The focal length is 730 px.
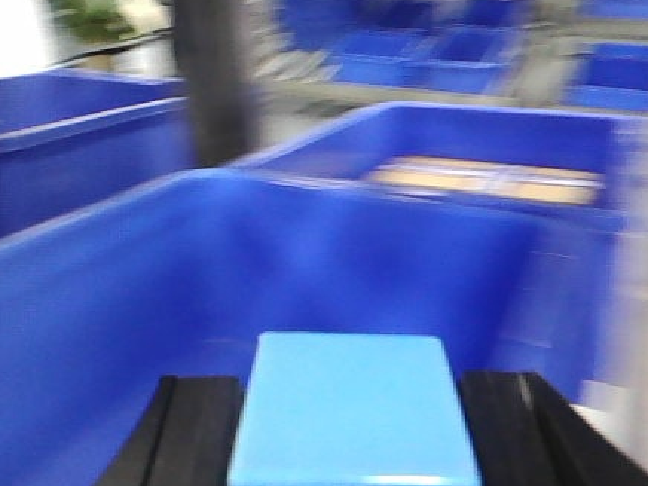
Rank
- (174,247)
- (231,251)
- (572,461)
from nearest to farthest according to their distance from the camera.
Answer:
1. (572,461)
2. (174,247)
3. (231,251)

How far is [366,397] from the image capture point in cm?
10.3

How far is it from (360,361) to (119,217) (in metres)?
0.45

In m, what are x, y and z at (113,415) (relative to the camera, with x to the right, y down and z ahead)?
(-0.158, 0.130, 0.561)

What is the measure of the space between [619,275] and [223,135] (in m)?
0.55

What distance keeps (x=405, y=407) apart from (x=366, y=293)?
0.50 m

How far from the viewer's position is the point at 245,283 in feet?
2.12

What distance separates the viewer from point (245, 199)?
2.042ft

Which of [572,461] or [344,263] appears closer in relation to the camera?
[572,461]

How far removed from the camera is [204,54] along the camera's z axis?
0.89 m

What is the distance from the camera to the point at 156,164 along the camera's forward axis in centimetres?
95.6

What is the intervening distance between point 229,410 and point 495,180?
33.21 inches

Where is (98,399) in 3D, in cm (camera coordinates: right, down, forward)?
(-16.4, 11.4, 54.5)

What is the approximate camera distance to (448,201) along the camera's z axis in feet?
1.84

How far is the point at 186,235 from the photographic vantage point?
0.61m

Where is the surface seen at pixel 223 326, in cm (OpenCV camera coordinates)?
(-9.1, 7.6, 66.8)

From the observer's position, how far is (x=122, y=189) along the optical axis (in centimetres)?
90.6

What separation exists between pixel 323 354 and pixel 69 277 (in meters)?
0.42

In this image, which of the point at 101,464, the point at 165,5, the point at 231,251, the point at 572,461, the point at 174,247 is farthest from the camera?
the point at 165,5

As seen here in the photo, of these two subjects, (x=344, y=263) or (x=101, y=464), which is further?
(x=344, y=263)

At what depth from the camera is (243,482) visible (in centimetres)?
9.0

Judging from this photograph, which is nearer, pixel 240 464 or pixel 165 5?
pixel 240 464

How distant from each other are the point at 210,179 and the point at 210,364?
160 mm
